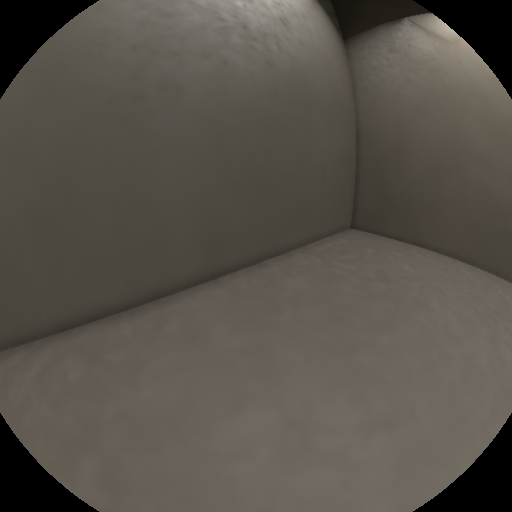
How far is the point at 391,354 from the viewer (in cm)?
19.5

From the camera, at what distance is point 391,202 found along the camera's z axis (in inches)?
35.10

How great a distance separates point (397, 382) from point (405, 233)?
1093mm

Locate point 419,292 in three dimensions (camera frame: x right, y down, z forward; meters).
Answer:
(0.453, 0.101, 0.349)

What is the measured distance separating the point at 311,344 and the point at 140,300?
0.319 m

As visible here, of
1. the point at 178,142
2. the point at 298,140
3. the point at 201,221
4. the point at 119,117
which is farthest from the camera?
the point at 298,140

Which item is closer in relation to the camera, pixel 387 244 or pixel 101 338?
pixel 101 338

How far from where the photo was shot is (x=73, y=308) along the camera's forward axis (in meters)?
0.194

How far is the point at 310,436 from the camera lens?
4.32 inches

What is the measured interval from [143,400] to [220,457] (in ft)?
0.352

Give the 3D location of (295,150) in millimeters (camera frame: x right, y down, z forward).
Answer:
(128, -341, 507)

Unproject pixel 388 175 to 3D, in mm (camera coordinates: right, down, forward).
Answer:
(842, -512, 854)

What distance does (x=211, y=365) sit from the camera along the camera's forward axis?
20.0 cm

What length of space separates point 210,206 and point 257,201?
5.54 inches

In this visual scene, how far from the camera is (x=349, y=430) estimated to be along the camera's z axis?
107 millimetres

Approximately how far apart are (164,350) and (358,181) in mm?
1316

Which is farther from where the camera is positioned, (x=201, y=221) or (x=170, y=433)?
(x=201, y=221)

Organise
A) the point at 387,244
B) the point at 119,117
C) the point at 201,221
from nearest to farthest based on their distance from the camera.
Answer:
1. the point at 119,117
2. the point at 201,221
3. the point at 387,244

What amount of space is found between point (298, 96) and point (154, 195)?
576 mm

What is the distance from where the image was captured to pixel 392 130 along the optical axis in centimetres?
72.0

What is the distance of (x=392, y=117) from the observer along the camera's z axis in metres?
0.680

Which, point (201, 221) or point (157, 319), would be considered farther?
point (201, 221)

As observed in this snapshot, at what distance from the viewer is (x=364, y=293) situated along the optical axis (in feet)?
1.205
